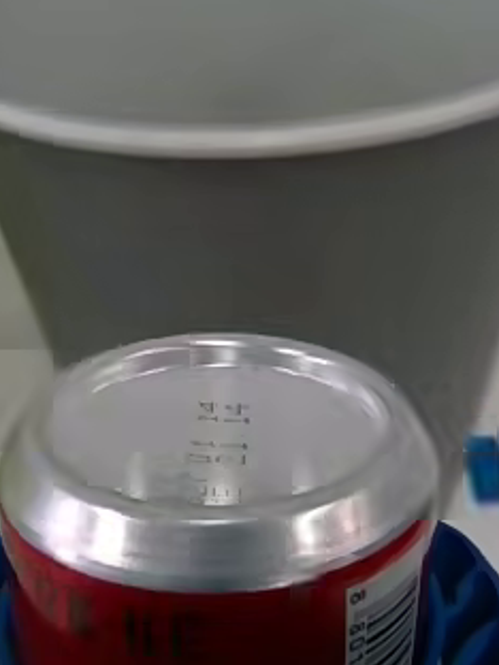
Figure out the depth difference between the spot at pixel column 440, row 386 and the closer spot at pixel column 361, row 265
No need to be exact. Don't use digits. eight centimetres
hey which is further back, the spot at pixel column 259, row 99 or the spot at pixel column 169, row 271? the spot at pixel column 259, row 99
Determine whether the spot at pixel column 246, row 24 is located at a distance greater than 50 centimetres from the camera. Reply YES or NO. NO
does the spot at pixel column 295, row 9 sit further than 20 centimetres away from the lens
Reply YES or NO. YES
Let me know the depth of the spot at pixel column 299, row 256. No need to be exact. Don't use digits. nineteen centimetres
